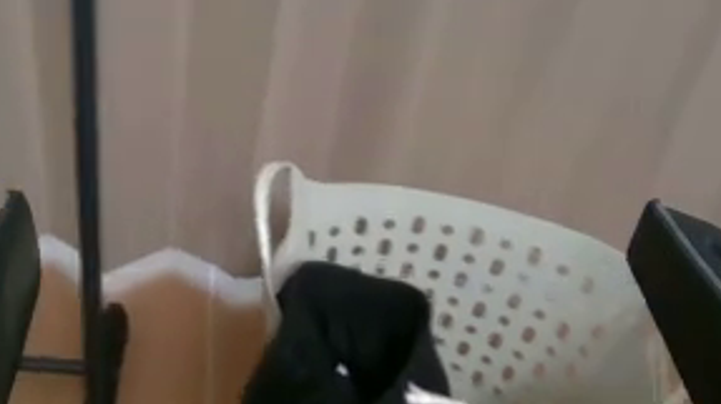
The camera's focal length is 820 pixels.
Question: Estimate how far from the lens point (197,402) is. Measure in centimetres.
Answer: The camera is 104 centimetres from point (197,402).

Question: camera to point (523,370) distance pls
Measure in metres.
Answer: That's 1.03 metres.

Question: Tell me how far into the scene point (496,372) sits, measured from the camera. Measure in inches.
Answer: Roughly 42 inches from the viewpoint.

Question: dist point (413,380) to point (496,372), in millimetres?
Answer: Somewhere around 444 millimetres.

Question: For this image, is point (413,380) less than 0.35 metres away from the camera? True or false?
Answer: False

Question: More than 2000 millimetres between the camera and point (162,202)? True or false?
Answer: False

